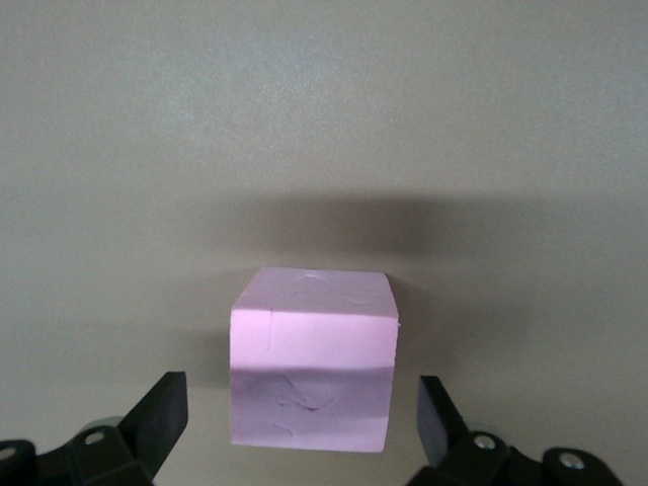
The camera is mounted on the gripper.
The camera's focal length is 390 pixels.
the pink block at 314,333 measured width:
6.2 cm
